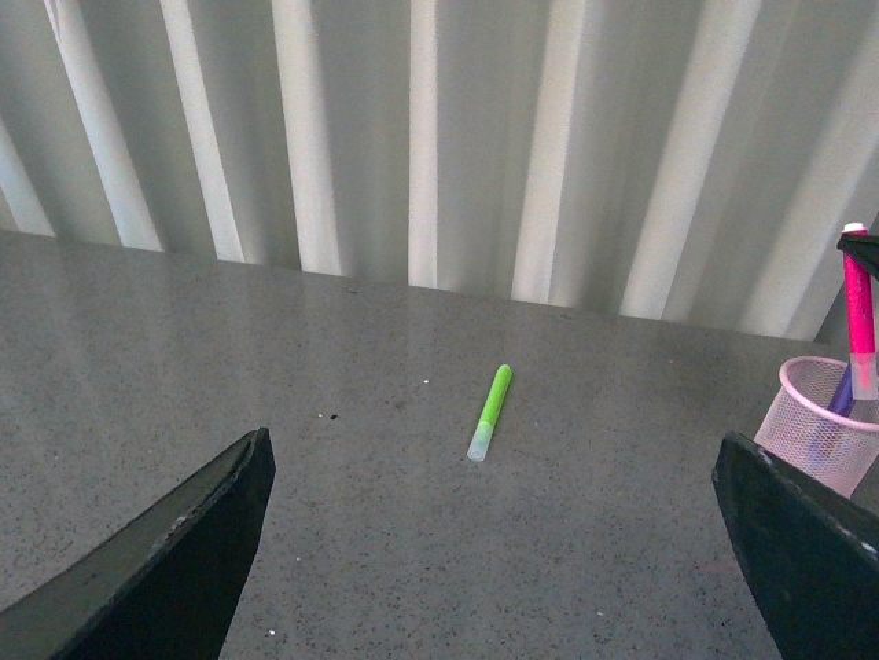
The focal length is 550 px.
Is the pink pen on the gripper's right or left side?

It's right for the pink pen.

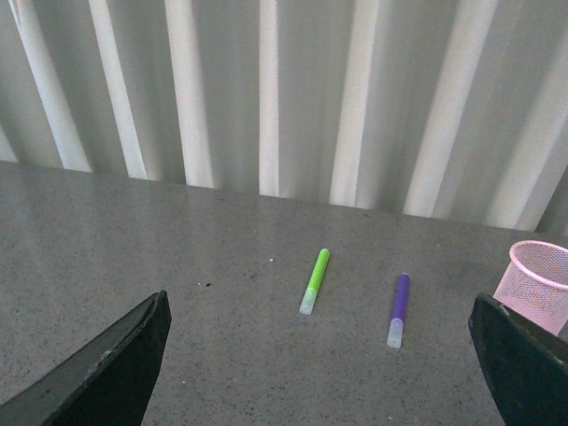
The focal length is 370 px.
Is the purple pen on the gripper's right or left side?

It's right for the purple pen.

